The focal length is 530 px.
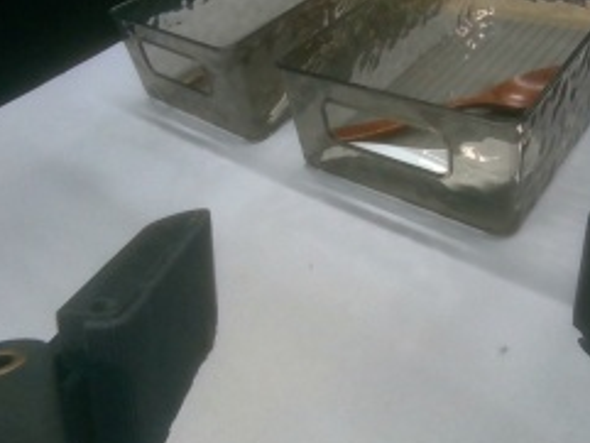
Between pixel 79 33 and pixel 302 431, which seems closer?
pixel 302 431

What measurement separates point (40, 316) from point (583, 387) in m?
0.286

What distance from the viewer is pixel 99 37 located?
685 millimetres

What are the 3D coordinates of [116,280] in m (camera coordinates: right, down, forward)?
(-0.023, 0.008, 0.073)

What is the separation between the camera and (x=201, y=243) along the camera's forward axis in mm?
87

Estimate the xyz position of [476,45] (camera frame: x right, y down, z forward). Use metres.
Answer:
(0.150, -0.146, 0.423)

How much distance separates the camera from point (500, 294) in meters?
0.255

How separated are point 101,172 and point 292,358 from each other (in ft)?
0.766

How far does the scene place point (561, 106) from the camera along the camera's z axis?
0.867 ft

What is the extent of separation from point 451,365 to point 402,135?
0.573ft

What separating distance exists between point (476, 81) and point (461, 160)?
0.508 ft

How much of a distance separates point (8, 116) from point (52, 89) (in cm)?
4.8

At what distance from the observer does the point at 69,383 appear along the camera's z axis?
65 mm

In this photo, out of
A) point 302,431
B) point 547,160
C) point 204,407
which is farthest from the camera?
point 547,160

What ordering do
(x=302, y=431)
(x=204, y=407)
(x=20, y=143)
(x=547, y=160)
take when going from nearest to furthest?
(x=302, y=431)
(x=204, y=407)
(x=547, y=160)
(x=20, y=143)

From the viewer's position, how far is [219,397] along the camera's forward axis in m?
0.254

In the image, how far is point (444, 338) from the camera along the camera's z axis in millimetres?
246

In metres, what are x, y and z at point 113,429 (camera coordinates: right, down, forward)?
(-0.022, 0.025, 0.068)

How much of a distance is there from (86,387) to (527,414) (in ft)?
0.650

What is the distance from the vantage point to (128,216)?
368 millimetres

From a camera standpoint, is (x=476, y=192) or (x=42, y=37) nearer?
(x=476, y=192)

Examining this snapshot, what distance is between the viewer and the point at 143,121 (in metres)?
0.452

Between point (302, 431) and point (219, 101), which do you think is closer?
point (302, 431)
